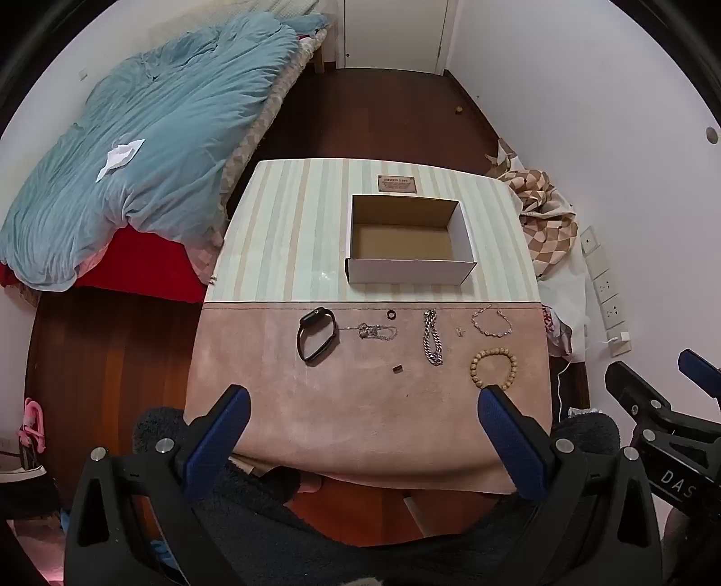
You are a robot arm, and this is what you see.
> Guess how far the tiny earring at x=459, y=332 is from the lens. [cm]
39.3
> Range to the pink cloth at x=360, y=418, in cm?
34.3
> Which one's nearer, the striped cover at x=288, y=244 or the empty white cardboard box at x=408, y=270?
empty white cardboard box
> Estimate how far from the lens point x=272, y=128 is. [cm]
128.6
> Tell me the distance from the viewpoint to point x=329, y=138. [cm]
124.4
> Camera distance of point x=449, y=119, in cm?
138.9
